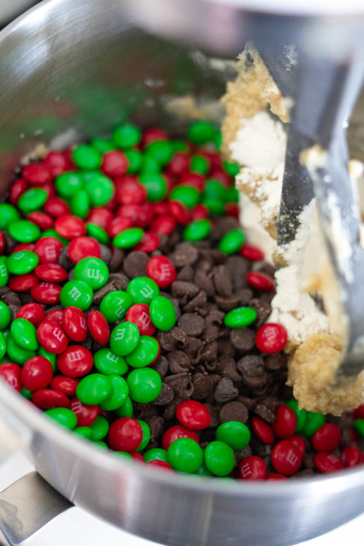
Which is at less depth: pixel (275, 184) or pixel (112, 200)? From the camera's viewpoint, the closer of pixel (275, 184) and pixel (112, 200) is pixel (275, 184).
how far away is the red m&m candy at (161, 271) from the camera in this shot In this image, the depth of the red m&m candy at (161, 271) is roughly 32.8 cm.
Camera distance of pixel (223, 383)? Pixel (223, 383) lies at roughly 30.9 cm from the camera.
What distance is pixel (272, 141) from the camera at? From where the picture was taken, pixel (272, 141) is about 32.9 cm away.
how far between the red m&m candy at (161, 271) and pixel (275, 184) Measured point to point, the red m&m candy at (161, 271) and pixel (275, 184) are 6.0 cm apart.
